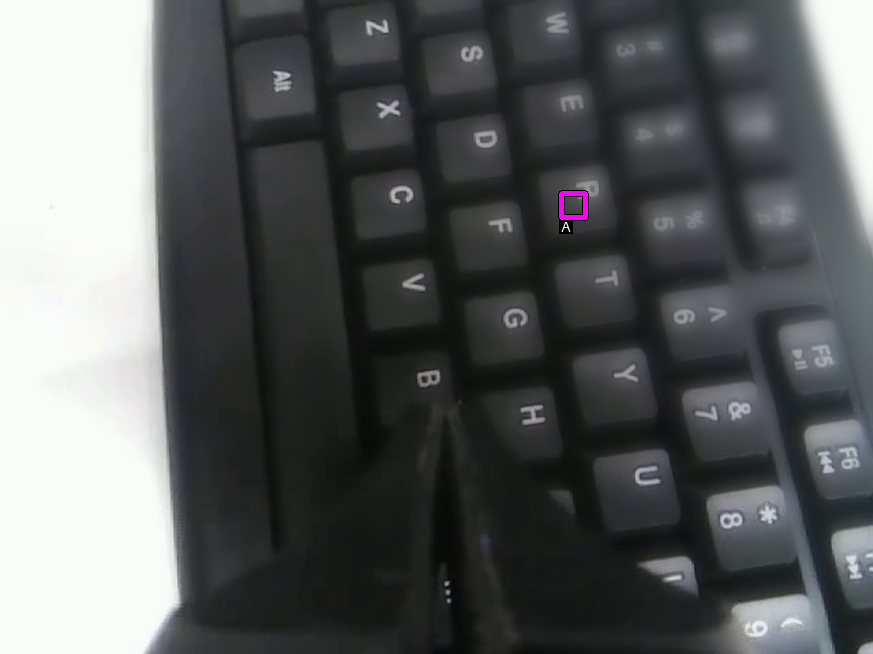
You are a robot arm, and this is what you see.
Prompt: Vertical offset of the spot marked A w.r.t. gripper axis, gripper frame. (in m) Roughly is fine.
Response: 0.04m up.

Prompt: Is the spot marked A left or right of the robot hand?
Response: Right.

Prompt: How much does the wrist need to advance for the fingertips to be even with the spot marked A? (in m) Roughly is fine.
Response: 0.03m.

